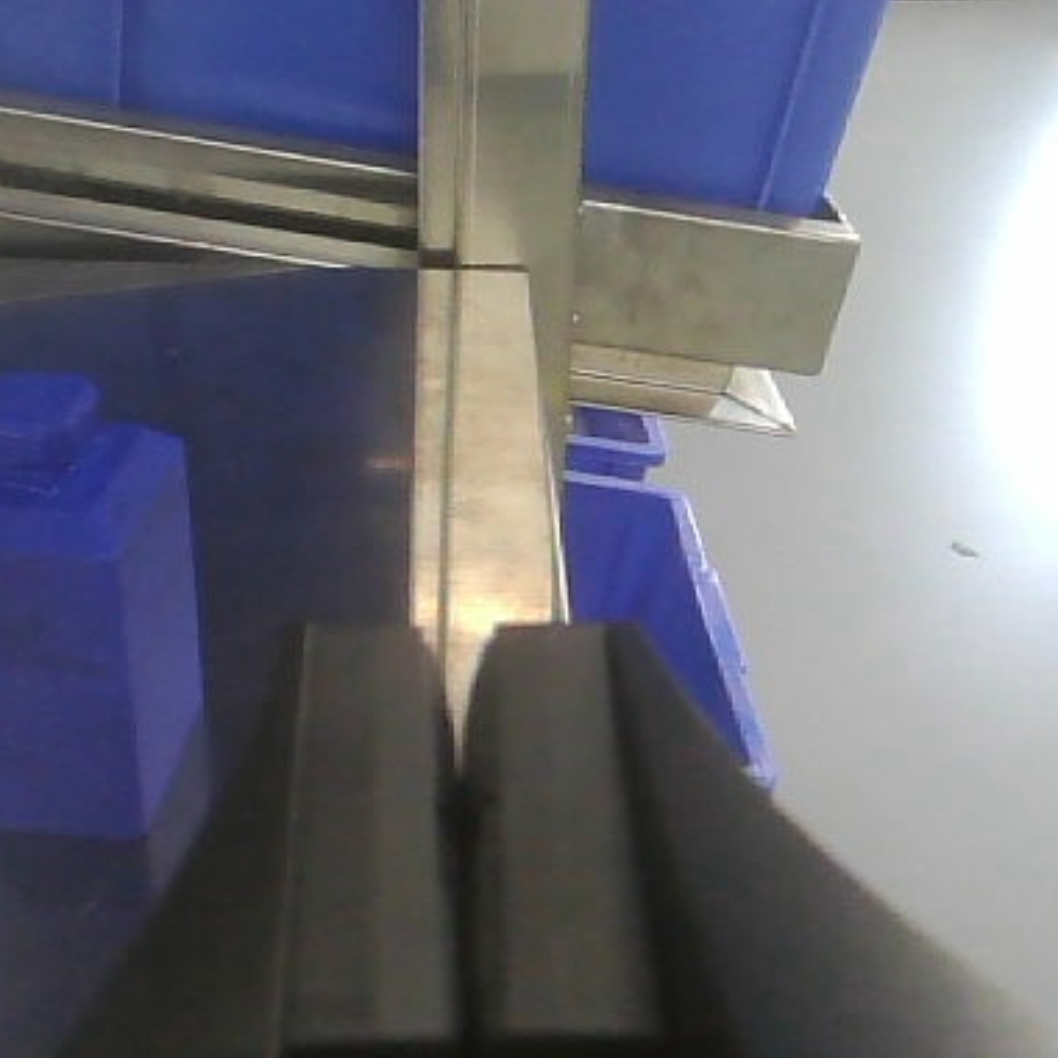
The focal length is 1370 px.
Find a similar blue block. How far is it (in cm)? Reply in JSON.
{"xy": [37, 569], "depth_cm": 25.4}
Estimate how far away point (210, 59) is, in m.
0.592
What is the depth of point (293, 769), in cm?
9.4
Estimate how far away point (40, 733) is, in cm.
27.0
